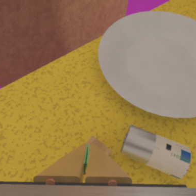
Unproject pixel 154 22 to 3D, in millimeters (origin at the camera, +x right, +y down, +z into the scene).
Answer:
(93, -124, 261)

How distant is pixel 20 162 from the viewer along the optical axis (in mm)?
176

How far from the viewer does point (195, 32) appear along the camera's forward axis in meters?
0.25

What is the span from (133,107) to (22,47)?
20.34 inches

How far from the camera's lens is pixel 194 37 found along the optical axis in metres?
0.25

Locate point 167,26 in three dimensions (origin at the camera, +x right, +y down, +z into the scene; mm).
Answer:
(114, -117, 260)

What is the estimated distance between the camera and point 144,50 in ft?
0.81

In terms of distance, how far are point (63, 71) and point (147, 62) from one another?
0.12 meters

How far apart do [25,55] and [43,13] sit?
165mm

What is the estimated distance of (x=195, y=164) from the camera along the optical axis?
175mm

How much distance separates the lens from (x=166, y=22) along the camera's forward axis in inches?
10.25

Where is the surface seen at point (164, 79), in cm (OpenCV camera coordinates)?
(9.2, -2.5, 22.2)

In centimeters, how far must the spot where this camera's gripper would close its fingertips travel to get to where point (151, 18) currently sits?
23.5

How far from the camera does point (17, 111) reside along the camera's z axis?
20.4 centimetres

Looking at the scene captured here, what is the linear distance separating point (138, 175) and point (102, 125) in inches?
2.63

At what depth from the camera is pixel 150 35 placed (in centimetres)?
26.0

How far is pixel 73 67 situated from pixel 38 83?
56mm

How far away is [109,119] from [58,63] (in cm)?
11.7

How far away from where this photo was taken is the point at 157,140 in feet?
0.51
